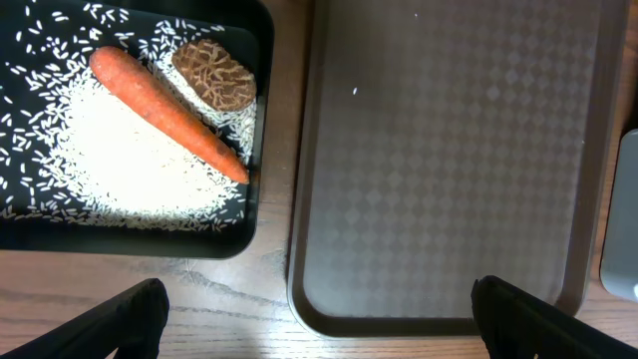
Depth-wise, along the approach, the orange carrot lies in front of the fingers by 15.6 cm.
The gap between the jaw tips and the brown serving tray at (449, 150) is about 24.2 cm.
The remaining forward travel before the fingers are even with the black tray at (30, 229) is 12.5 cm.
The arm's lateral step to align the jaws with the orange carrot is 11.1 cm to the left.
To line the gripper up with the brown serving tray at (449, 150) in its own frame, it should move 11.8 cm to the right and 3.4 cm down.
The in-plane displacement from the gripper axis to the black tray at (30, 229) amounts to 21.4 cm to the left and 6.5 cm down.
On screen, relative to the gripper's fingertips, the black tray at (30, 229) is higher.
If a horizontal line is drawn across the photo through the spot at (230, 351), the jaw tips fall above it.
